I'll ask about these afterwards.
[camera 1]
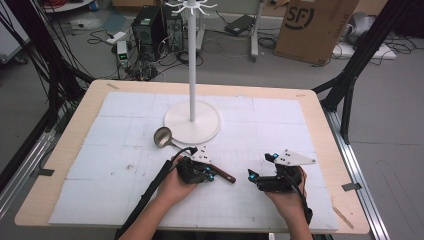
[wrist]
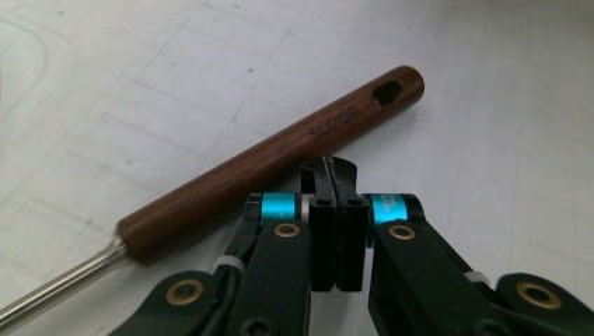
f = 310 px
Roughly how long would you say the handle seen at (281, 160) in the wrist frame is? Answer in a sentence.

It's 5.0 in long.

